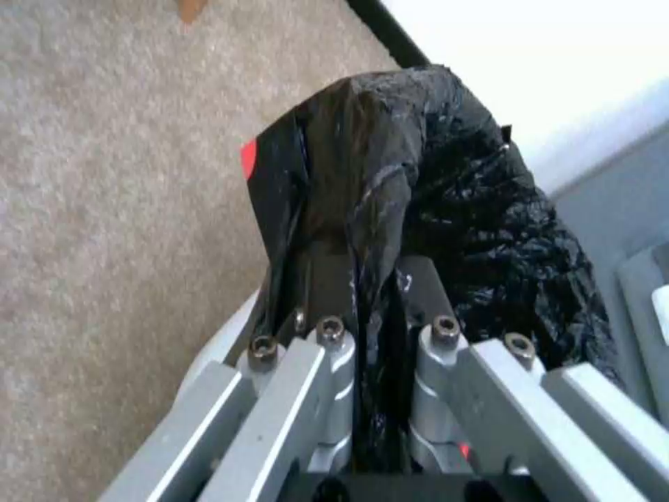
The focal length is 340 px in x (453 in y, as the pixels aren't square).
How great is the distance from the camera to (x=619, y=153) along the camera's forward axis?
0.779 metres

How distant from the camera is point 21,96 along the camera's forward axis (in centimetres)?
31.3

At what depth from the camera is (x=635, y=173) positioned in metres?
0.727

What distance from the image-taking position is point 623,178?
2.451 feet

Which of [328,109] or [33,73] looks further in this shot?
[33,73]

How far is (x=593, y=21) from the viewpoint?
2.071ft

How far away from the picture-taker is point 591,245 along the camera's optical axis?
72.2cm

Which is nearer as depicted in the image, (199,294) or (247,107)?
(199,294)

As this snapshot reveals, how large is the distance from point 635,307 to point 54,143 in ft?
2.787

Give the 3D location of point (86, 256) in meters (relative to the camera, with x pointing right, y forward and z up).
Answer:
(-0.223, 0.307, -0.005)

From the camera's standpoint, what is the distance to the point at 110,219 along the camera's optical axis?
0.327 metres

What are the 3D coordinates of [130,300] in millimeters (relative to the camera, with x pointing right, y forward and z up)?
(-189, 317, -36)

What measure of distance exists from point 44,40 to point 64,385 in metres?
0.257

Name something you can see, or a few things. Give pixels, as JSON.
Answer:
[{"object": "black bag", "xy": [453, 175]}]

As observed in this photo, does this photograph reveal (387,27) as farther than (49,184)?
Yes

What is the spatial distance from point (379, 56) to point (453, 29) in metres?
0.154

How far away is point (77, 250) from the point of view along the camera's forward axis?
0.303m

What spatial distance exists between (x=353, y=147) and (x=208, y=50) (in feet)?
1.345
